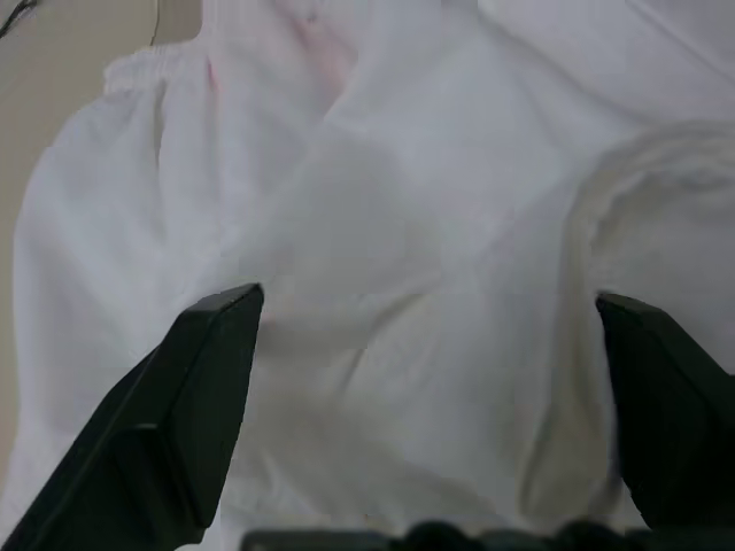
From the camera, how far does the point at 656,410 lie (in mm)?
71

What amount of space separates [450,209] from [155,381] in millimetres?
77

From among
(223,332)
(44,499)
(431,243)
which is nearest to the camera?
(44,499)

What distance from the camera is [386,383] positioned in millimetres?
103

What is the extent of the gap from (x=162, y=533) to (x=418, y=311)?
0.216 ft

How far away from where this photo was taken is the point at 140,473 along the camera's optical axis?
0.199ft

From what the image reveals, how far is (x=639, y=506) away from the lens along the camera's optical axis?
2.93 inches

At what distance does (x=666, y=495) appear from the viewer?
0.229 ft

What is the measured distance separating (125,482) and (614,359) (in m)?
0.08

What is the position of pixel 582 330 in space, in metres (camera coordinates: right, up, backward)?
(0.040, -0.010, -0.083)

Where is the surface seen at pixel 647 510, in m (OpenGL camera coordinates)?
(0.046, -0.039, -0.073)

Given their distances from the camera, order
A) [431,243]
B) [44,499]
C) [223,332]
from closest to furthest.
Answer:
[44,499], [223,332], [431,243]

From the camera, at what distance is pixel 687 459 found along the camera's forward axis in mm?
66

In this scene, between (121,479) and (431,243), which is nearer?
(121,479)

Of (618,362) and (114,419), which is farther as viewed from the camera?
(618,362)

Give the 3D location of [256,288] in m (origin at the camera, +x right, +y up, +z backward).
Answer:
(-0.024, -0.003, -0.100)

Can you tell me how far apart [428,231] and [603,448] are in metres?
0.06

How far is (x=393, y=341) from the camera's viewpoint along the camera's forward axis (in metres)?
0.11

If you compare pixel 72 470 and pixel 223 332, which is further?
pixel 223 332

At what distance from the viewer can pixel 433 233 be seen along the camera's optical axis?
11.2 cm

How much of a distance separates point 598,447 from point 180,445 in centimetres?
6.9

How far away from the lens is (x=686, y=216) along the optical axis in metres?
0.09

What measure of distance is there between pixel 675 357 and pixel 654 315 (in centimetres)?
1.0
